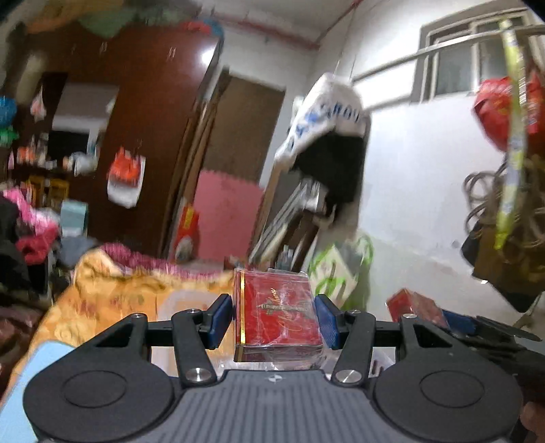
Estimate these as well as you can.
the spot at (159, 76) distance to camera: 1.78 m
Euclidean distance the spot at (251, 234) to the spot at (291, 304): 2.68 m
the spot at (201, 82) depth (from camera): 1.92 m
